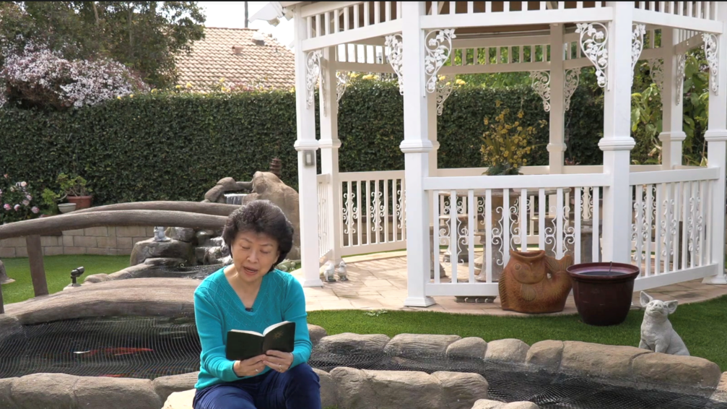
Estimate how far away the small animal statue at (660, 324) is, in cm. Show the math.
Edge pixels: (641, 291), (690, 354)
True span ≈ 45.5 cm
Span in pixels = √((690 - 641)² + (354 - 291)²) = 80 px
Focal length ≈ 770 px
Distance = focal length · true span / span in pixels = 770 · 45.5 / 80 = 437.9 cm
